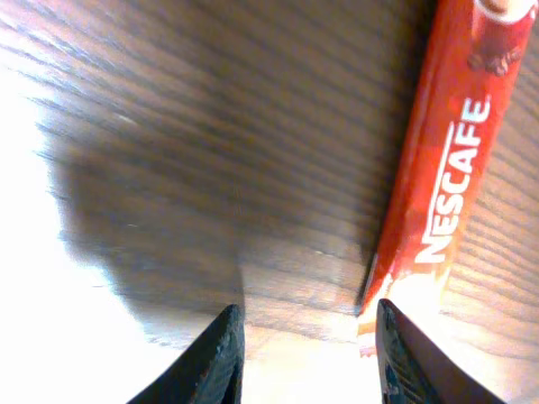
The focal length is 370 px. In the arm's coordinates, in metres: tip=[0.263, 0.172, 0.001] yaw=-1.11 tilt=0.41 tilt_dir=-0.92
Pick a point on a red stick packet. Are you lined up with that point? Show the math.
Red stick packet: at (481, 27)
Spot straight below the gripper: (285, 308)
Error right in the image ≈ 0.044 m
Error up in the image ≈ 0.074 m
Image right, in the arm's axes = (cos(yaw), sin(yaw)) = (cos(-1.11), sin(-1.11)) = (0.445, -0.896)
Image up, in the arm's axes = (-sin(yaw), cos(yaw)) = (0.896, 0.445)
Move = error right * image right + error up * image up = 0.044 * (0.445, -0.896) + 0.074 * (0.896, 0.445) = (0.086, -0.006) m
Target = tip + move = (0.263, 0.172) + (0.086, -0.006) = (0.349, 0.166) m
Distance to move = sqrt(0.086^2 + (-0.006)^2) = 0.086 m
Lined up (within 0.02 m)? 0.086 >= 0.02, so no
